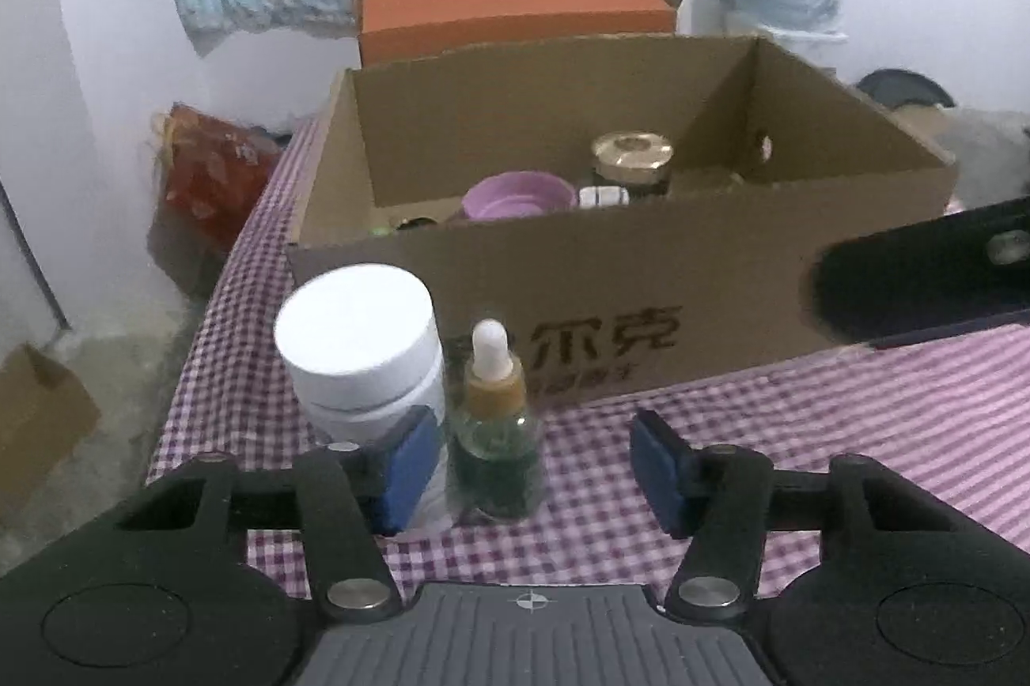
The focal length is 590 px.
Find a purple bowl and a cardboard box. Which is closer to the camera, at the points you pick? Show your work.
Purple bowl: at (508, 195), depth ~ 39.4 cm
Cardboard box: at (679, 288), depth ~ 23.6 cm
Compare the depths: 23.6 < 39.4
Closer: cardboard box
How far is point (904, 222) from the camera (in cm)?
24.1
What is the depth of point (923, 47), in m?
1.603
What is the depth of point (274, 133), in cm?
139.1
